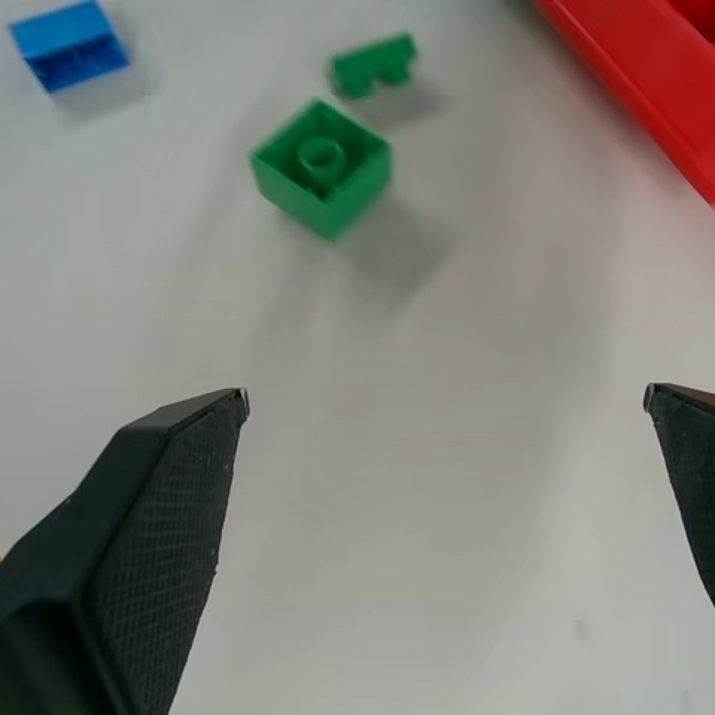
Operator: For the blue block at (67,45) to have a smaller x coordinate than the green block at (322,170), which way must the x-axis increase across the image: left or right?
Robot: right
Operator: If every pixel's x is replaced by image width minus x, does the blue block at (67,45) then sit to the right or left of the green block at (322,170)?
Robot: right
